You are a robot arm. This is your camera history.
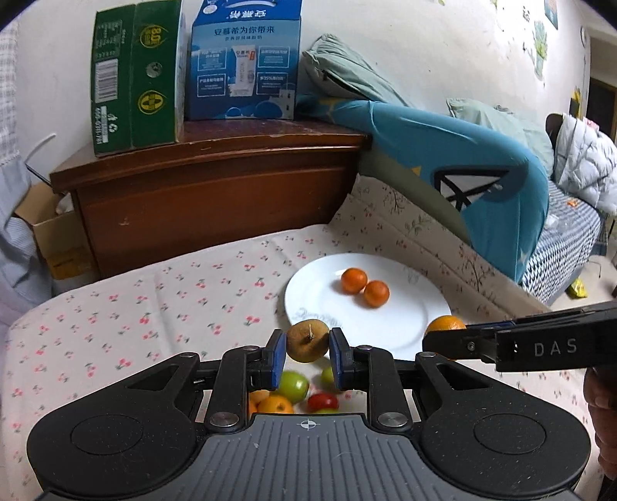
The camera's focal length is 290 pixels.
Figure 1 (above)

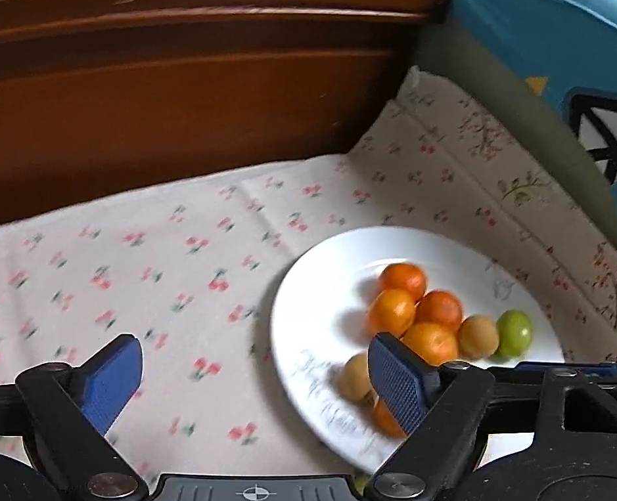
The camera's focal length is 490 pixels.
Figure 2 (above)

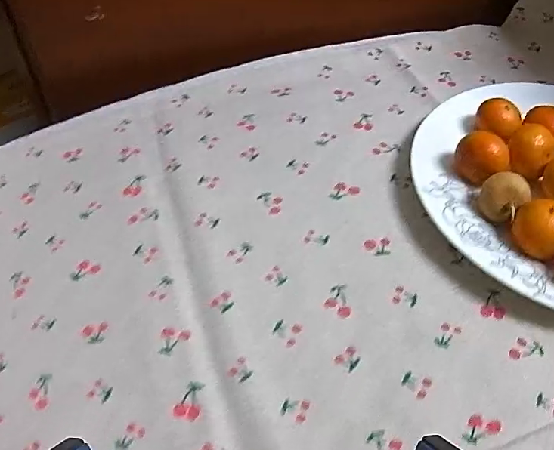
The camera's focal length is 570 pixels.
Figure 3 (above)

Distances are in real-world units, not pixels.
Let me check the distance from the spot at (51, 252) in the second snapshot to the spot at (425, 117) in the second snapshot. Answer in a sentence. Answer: distance from the spot at (51, 252) in the second snapshot to the spot at (425, 117) in the second snapshot is roughly 0.318 meters
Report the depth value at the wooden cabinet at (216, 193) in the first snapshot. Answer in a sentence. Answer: Along the camera's viewing axis, the wooden cabinet at (216, 193) in the first snapshot is 0.393 meters out.
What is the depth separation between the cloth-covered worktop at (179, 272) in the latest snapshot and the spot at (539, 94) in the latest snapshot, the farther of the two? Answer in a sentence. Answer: How much farther the spot at (539, 94) in the latest snapshot is than the cloth-covered worktop at (179, 272) in the latest snapshot from the camera: 0.073 meters.
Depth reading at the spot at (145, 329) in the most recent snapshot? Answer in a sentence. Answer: The camera sees the spot at (145, 329) in the most recent snapshot at a depth of 0.271 meters.
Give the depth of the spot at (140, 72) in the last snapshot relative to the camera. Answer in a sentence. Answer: The spot at (140, 72) in the last snapshot appears at a camera distance of 0.436 meters.
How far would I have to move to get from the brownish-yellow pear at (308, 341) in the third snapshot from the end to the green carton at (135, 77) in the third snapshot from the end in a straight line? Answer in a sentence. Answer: The 3D distance between the brownish-yellow pear at (308, 341) in the third snapshot from the end and the green carton at (135, 77) in the third snapshot from the end comes to 0.350 meters.
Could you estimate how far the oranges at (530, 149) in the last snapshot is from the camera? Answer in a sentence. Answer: The distance between the lens and the oranges at (530, 149) in the last snapshot is 0.301 meters.
